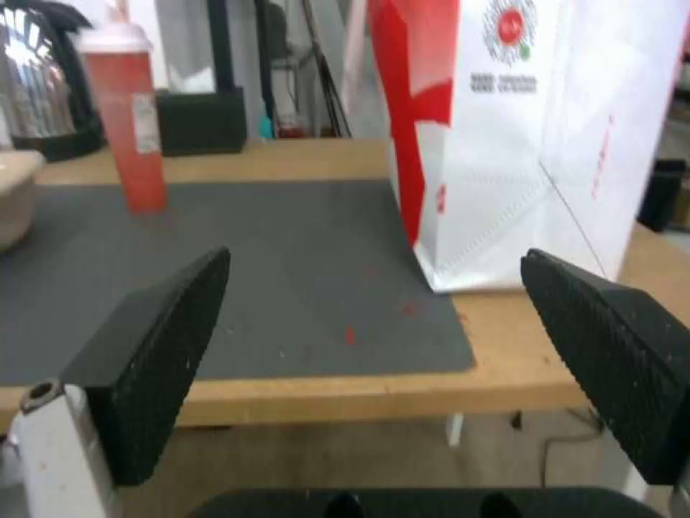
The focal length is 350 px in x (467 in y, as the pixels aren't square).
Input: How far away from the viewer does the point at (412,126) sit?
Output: It's 0.35m away.
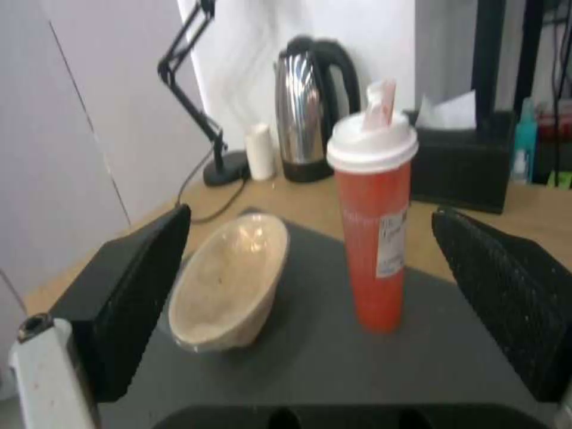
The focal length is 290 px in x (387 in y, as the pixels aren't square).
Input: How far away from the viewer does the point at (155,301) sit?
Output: It's 0.09m away.
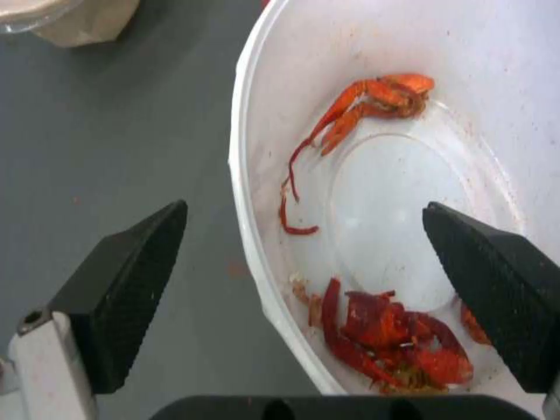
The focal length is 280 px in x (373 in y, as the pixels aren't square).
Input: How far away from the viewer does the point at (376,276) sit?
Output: It's 0.20m away.
